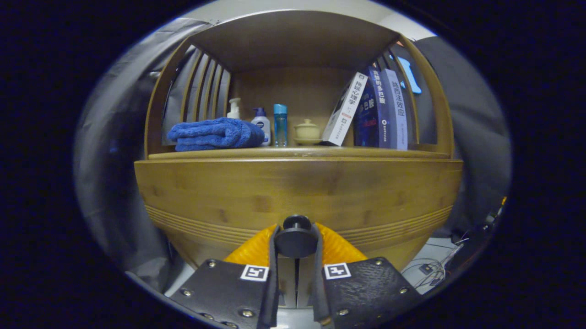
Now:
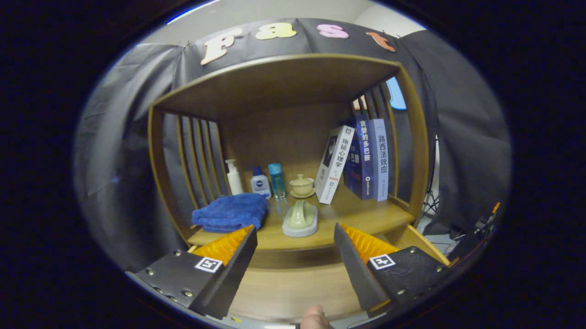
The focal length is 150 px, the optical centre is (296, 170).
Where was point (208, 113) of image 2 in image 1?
[226, 58]
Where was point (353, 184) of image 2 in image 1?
[367, 136]
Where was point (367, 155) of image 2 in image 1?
[382, 98]
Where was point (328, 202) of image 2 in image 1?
[338, 142]
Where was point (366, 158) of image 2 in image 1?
[381, 101]
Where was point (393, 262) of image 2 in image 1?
on the gripper
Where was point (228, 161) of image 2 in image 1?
[231, 101]
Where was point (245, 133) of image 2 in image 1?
[256, 84]
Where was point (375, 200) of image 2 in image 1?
[393, 148]
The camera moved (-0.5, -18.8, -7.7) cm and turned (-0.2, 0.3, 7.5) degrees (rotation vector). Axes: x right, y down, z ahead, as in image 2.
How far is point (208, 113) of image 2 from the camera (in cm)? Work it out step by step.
In image 1: (226, 58)
Lens distortion: too large to triangulate
Depth ≈ 38.6 cm
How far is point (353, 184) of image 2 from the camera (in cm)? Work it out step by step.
In image 1: (367, 136)
Lens distortion: too large to triangulate
Depth ≈ 45.9 cm
